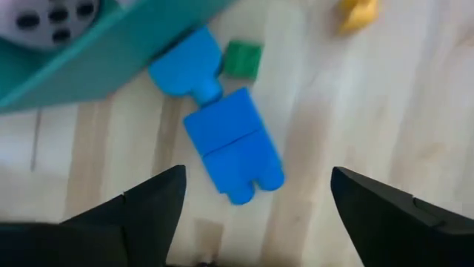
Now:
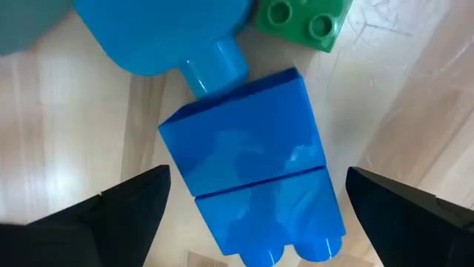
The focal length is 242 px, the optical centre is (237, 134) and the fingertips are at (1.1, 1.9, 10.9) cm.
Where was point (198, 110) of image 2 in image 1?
[202, 108]
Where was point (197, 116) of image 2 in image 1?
[202, 111]
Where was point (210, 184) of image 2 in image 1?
[210, 145]
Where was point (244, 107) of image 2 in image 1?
[221, 103]
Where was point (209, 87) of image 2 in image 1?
[204, 98]
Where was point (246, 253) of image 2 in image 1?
[232, 191]
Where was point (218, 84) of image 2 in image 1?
[209, 96]
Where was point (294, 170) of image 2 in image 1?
[249, 132]
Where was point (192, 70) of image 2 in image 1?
[196, 91]
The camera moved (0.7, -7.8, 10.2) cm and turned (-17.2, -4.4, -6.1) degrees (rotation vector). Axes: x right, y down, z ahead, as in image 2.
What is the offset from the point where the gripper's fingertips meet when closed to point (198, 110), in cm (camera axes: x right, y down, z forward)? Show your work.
Match in image 1: (202, 108)
Lens distortion: small
Corrected for the turn = (202, 108) rotated by (17.2, 4.4, 6.1) degrees = (226, 27)
Parallax in y = 27 - 110 = -83 px
Pixels from centre = 27 - 134 = -107 px
Depth = (focal length · move down - pixels from centre · move ahead) / parallax = (242 · (-7.8) - (-107) · 10.2) / (-83) = (-1887.6 - (-1091.4)) / (-83) = -796.2 / (-83) = 9.6 cm
Right of the camera = (x - centre x) · depth / focal length = (198 - 237) · 9.6 / 242 = -1.5 cm
Down from the camera = (y - centre y) · depth / focal length = (110 - 134) · 9.6 / 242 = -1.0 cm
From the fingertips = (right, down, depth) - fingertips = (-1.5, -1.0, 9.6) - (1.1, 1.9, 10.9) = (-2.6, -2.9, -1.3) cm
Would closing now pinch that exact spot? no
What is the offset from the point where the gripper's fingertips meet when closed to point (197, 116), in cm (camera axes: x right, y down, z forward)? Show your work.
Match in image 1: (202, 111)
Lens distortion: small
Corrected for the turn = (202, 111) rotated by (17.2, 4.4, 6.1) degrees = (226, 31)
Parallax in y = 31 - 116 = -85 px
Pixels from centre = 31 - 134 = -103 px
Depth = (focal length · move down - pixels from centre · move ahead) / parallax = (242 · (-7.8) - (-103) · 10.2) / (-85) = (-1887.6 - (-1050.6)) / (-85) = -837 / (-85) = 9.8 cm
Right of the camera = (x - centre x) · depth / focal length = (197 - 237) · 9.8 / 242 = -1.6 cm
Down from the camera = (y - centre y) · depth / focal length = (116 - 134) · 9.8 / 242 = -0.7 cm
From the fingertips = (right, down, depth) - fingertips = (-1.6, -0.7, 9.8) - (1.1, 1.9, 10.9) = (-2.7, -2.6, -1.1) cm
Would closing now pinch that exact spot? no
